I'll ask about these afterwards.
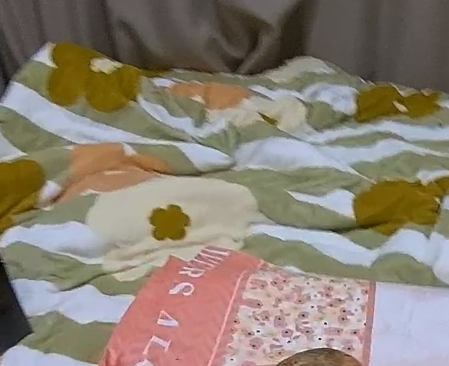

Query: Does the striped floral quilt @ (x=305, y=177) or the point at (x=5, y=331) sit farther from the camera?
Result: The striped floral quilt @ (x=305, y=177)
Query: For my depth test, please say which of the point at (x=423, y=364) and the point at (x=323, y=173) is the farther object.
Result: The point at (x=323, y=173)
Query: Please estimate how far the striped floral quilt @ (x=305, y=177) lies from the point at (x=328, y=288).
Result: About 0.495 m
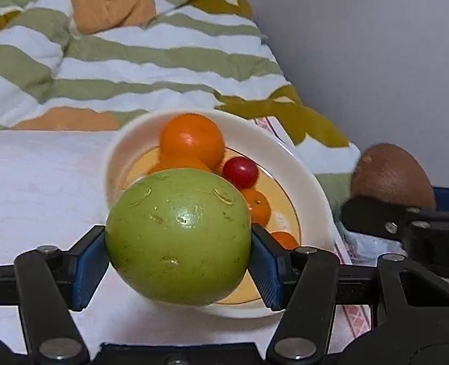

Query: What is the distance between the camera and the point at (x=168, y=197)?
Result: About 0.128 m
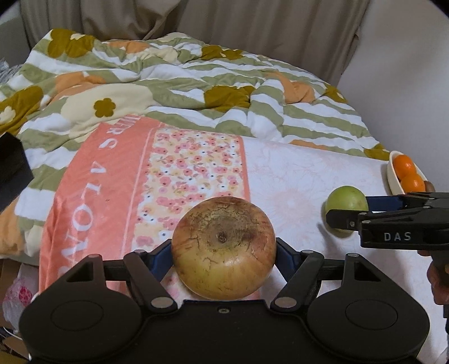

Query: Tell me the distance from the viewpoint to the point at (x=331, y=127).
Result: About 0.706 m
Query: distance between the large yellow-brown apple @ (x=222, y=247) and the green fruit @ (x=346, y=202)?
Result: About 0.146 m
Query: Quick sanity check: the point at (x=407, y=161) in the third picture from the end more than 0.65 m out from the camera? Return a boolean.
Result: True
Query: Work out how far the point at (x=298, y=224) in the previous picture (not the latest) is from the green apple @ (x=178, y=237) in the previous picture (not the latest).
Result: About 0.249 m
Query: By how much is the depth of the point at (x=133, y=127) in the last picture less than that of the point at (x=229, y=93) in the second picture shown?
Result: 0.534 m
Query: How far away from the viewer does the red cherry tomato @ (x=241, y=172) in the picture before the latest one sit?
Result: About 0.342 m
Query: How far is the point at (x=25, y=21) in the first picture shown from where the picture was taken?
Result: About 1.499 m
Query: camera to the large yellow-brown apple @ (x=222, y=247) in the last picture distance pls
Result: About 0.115 m
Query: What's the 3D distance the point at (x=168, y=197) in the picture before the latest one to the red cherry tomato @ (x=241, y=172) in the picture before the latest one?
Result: About 0.217 m
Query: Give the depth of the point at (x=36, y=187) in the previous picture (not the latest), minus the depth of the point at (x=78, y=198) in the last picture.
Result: 0.127 m
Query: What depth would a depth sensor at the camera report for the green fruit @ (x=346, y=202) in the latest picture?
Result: About 0.188 m
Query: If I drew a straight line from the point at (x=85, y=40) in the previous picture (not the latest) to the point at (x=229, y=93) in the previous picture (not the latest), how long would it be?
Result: About 0.309 m
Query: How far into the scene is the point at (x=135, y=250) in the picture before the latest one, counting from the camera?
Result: About 0.125 m
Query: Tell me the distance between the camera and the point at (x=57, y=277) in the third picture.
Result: About 0.113 m
